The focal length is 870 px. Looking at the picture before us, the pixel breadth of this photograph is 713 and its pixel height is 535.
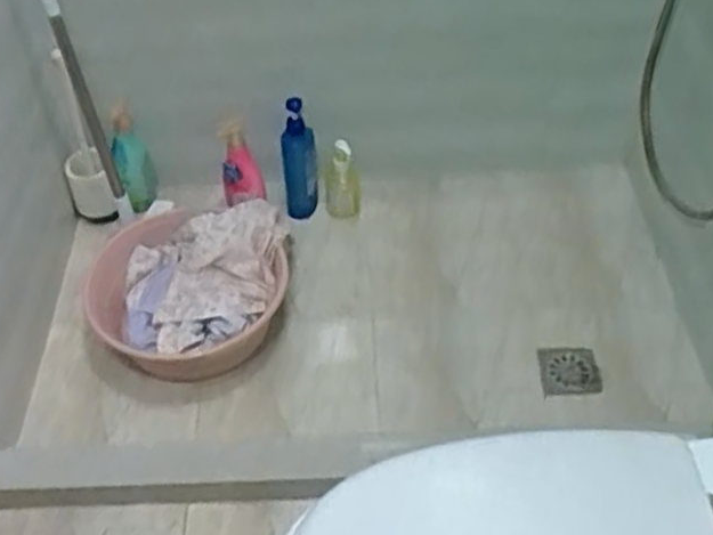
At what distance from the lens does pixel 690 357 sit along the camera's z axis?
168.1 cm

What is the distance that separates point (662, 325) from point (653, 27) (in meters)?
0.58

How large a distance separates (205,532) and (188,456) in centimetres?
13.2

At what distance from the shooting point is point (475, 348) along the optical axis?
5.184 ft

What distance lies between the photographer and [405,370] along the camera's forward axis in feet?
5.20

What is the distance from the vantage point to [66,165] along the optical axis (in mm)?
1720

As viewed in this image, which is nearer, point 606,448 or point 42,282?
point 606,448

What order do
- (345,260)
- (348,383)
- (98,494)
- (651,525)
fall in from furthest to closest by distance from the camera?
(345,260), (348,383), (98,494), (651,525)

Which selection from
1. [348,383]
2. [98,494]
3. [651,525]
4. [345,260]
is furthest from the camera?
[345,260]

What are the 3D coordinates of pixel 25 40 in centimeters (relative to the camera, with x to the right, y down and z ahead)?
(-58.2, -39.9, 148.1)

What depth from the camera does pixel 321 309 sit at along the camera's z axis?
169.4 cm

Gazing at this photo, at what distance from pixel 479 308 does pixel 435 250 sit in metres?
0.15

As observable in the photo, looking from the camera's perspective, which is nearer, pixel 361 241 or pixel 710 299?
pixel 710 299

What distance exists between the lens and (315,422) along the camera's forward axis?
4.789 ft

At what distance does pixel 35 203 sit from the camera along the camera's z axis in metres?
1.63

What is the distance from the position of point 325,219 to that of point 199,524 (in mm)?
715

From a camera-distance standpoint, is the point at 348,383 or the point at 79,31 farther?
the point at 79,31

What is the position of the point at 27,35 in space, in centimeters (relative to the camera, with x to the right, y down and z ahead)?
(-57.5, -40.5, 147.5)

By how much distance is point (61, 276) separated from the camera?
1709mm

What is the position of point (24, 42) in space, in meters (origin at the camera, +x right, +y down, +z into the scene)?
(-0.584, -0.395, 1.482)

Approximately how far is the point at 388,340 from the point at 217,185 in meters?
0.50

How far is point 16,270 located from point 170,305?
300 millimetres

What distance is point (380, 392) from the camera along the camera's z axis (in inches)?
62.08
